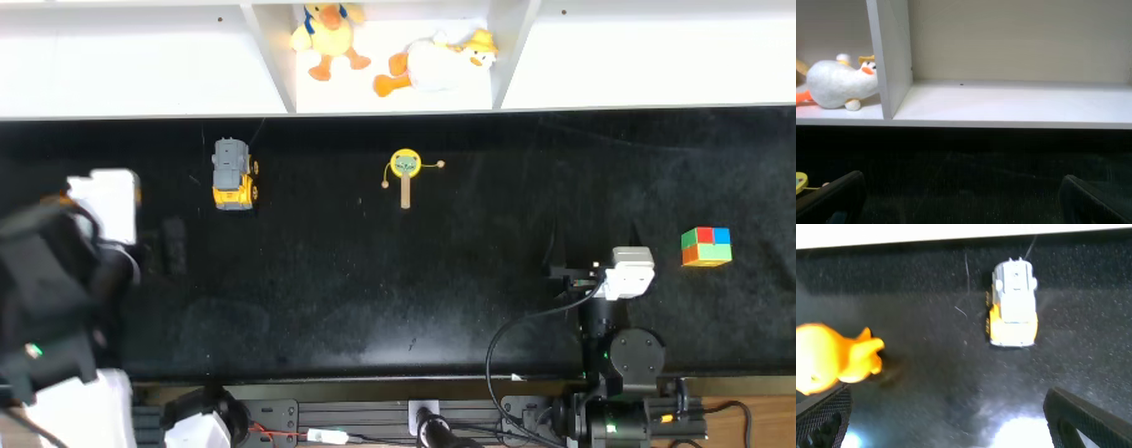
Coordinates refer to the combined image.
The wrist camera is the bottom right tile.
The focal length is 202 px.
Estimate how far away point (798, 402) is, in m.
0.326
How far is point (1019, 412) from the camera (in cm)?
27.3
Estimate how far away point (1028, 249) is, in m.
0.334
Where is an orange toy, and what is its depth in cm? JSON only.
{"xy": [823, 357], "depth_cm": 20.8}
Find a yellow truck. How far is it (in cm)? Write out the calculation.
Location: (1013, 305)
Edge pixels: (1012, 259), (1012, 347)
Span in pixels = 347 − 259 = 88 px
True span ≈ 11.2 cm
Distance = focal length × true span / span in pixels = 202 × 11.2 / 88 = 25.7 cm
